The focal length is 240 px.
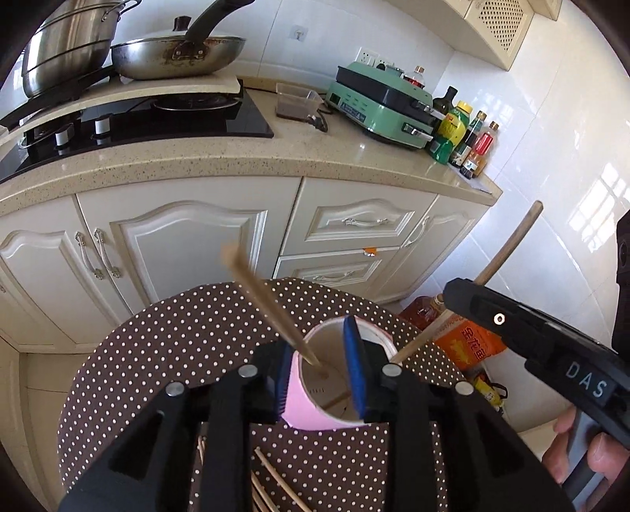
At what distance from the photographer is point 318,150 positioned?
15.88 inches

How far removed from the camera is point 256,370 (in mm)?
80

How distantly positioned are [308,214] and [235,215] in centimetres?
14.8

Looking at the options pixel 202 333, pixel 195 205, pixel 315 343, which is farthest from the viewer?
pixel 195 205

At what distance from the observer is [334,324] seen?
171mm

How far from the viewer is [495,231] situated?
2.509 ft

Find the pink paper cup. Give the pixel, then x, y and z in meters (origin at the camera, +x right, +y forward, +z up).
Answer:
[305,406], at (-0.007, 0.134, -0.090)

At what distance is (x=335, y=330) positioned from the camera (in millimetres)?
174

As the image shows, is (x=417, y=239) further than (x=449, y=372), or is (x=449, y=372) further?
(x=417, y=239)

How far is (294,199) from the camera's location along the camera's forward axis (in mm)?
435

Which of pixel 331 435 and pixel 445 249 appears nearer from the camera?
pixel 331 435

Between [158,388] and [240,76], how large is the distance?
0.877 m

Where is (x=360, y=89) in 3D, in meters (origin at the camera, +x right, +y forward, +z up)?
(0.116, 0.525, 0.472)

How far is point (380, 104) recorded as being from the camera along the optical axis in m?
0.495

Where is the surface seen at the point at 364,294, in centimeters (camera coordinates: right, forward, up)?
(19.0, 94.9, -12.4)

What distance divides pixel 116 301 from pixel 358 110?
0.789 metres

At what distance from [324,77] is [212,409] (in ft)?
3.236

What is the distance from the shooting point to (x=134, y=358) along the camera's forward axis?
0.184 metres
